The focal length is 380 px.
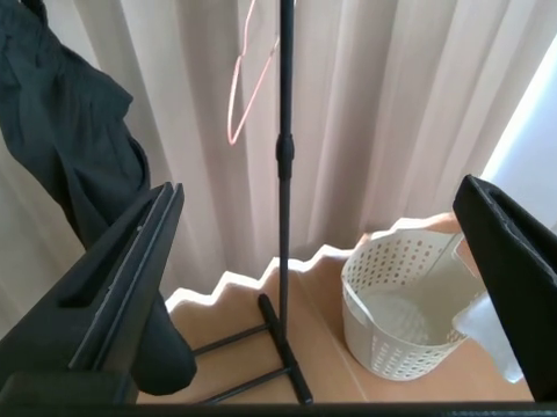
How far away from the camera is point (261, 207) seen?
1189mm

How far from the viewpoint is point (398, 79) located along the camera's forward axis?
1.028 m

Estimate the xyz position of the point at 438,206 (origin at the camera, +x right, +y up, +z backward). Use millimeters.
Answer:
(669, 8, -1564)

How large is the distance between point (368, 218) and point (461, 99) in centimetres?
52.9

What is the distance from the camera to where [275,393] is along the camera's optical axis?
3.847 feet

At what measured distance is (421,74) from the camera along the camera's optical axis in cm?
104.2

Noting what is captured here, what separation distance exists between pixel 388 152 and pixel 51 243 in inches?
39.52

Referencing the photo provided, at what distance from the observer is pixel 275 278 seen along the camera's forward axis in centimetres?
147.0

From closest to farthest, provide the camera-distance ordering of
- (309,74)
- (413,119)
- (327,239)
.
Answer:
(309,74) < (413,119) < (327,239)

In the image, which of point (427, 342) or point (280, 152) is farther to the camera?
point (427, 342)

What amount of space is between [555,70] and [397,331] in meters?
0.990

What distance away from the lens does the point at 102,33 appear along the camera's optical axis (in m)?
0.719

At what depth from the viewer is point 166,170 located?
961mm

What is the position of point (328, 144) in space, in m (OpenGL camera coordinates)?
(0.149, 0.189, -1.107)

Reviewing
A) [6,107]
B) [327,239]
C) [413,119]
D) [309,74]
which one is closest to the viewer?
[6,107]

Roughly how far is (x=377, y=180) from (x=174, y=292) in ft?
2.708

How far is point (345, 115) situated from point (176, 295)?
86.9 centimetres

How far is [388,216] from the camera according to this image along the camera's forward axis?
1.495m

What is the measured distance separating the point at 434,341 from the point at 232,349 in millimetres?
676

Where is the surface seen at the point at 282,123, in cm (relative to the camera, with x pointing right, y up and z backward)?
(0.8, 14.7, -65.0)

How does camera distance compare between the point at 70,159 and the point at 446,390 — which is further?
the point at 446,390

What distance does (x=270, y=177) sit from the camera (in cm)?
115.9

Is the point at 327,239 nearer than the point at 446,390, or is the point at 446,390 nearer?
the point at 446,390
